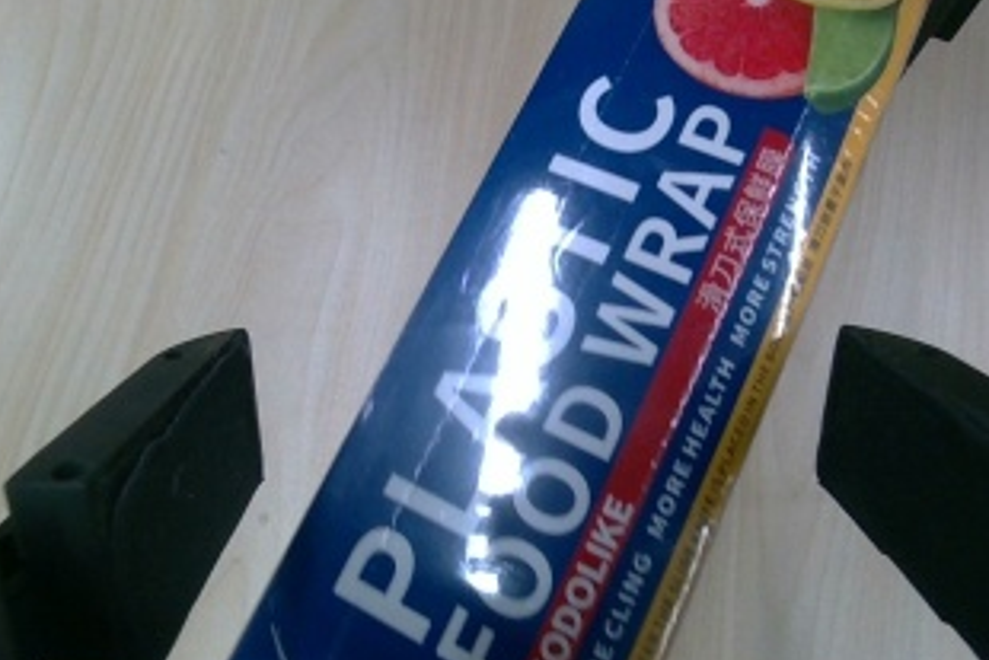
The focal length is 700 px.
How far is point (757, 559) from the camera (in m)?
0.21
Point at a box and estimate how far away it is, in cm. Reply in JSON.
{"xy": [563, 381], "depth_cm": 9.6}
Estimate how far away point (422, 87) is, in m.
0.25
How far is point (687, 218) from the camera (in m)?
0.10
